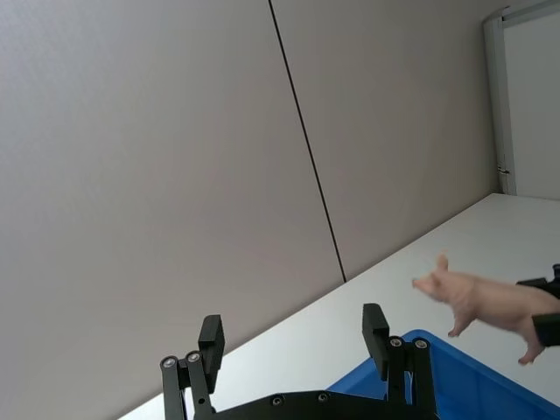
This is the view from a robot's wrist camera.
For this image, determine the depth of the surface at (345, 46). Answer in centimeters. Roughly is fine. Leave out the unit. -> 54
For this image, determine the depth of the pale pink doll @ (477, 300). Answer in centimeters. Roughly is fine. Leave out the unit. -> 23
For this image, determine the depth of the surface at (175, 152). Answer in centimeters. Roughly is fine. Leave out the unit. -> 45
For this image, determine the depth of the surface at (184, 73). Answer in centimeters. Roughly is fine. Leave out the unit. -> 44
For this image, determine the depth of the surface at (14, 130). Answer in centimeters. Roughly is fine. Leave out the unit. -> 37
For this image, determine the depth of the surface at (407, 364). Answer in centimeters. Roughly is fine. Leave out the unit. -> 15
